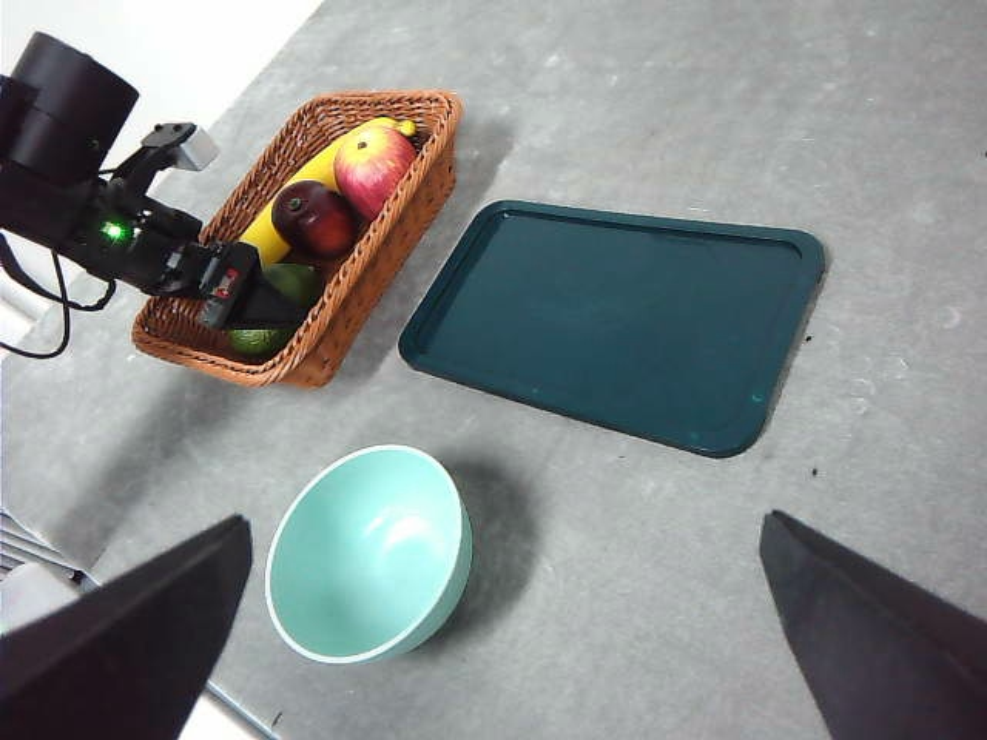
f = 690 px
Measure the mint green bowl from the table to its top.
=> About 58 mm.
